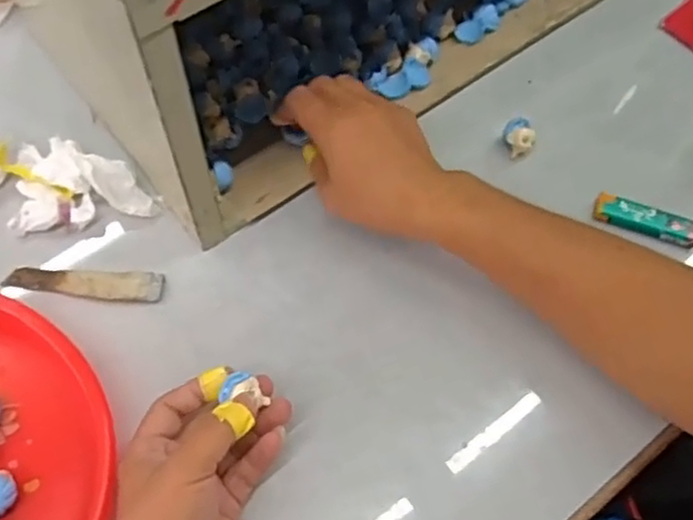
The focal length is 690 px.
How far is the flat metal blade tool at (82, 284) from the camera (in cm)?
51.8
